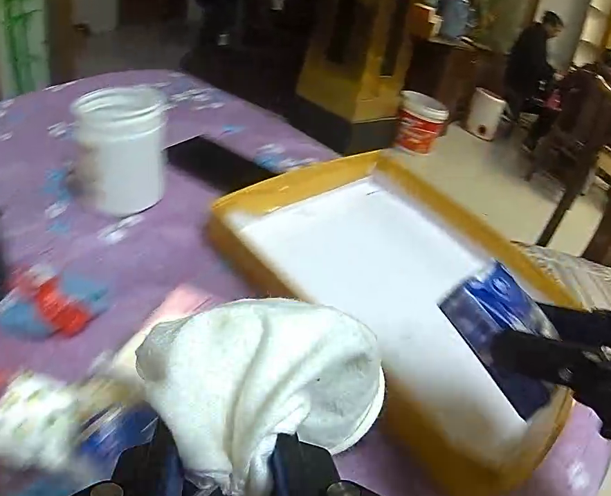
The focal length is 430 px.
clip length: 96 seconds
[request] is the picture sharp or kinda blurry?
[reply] kinda blurry, looks like motion blur
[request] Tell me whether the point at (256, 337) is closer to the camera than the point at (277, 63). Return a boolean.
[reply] True
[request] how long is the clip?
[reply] the clip is 96 seconds long.
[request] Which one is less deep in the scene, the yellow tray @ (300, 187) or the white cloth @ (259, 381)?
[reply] It looks like the white cloth is nearer.
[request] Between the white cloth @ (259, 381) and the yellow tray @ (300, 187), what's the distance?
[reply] Somewhere around 0.33 m.
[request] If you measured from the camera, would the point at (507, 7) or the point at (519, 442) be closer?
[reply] I'd say the point at (519, 442).
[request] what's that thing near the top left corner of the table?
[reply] a white plastic jar
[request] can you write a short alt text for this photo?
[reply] a gripper holds a white cloth over a purple-covered table next to a shallow box.
